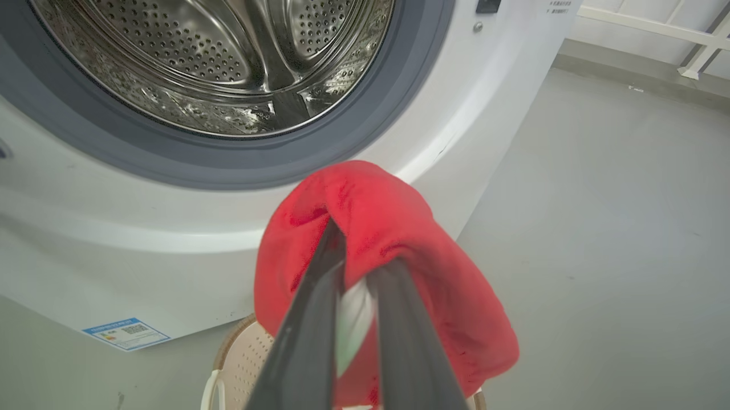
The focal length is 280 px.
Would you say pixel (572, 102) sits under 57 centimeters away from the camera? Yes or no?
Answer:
no
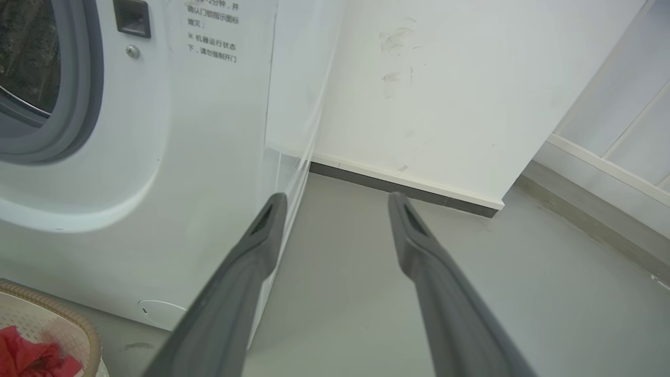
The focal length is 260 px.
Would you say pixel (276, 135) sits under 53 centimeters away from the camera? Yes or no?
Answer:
yes
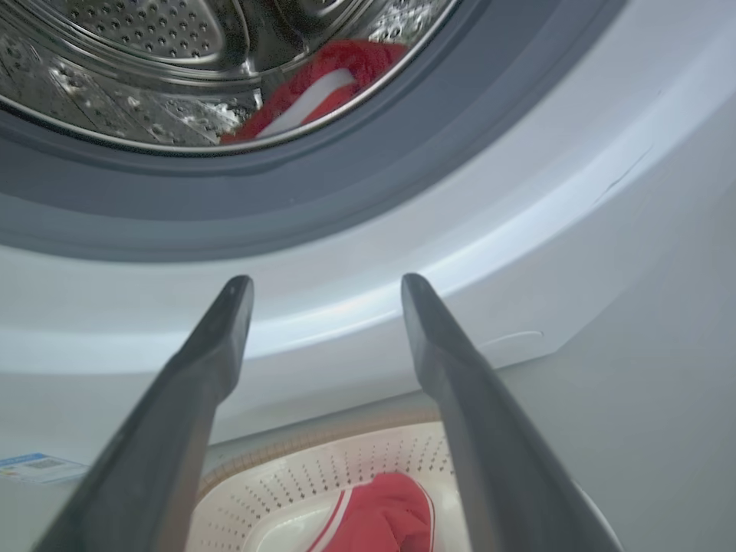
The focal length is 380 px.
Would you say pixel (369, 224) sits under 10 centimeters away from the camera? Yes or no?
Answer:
no
